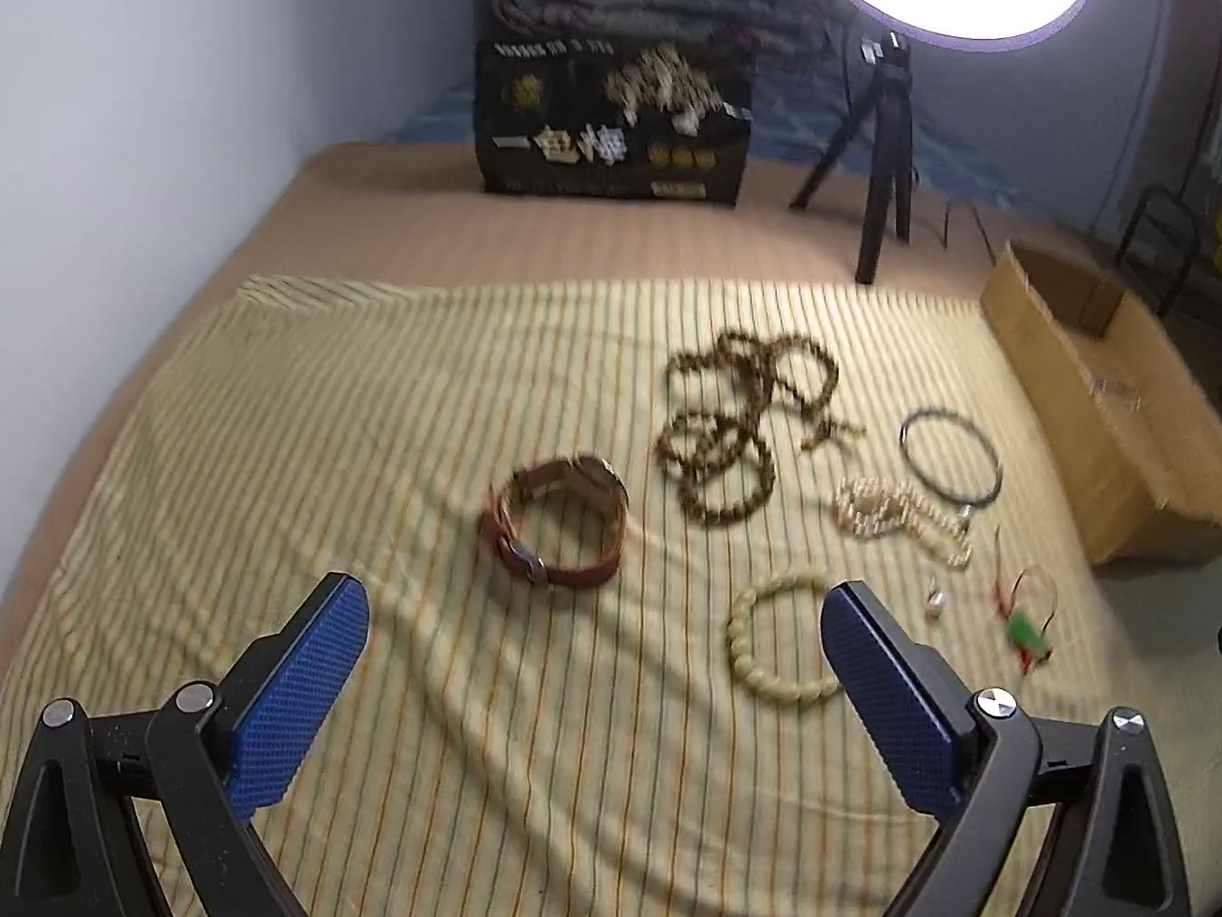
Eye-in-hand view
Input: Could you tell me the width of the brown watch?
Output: 59mm
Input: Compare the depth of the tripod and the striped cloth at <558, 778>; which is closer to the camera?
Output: The striped cloth
